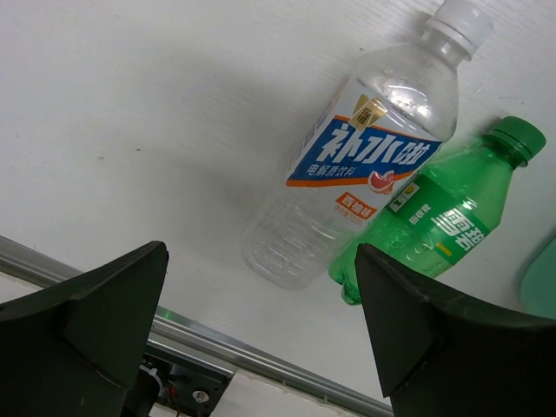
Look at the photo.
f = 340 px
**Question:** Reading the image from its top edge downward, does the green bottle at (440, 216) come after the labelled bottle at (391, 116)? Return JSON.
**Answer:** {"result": "yes"}

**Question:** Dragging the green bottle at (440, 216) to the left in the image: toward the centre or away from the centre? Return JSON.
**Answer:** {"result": "toward the centre"}

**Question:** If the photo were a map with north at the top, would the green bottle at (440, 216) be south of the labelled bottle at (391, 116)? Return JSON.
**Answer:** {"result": "yes"}

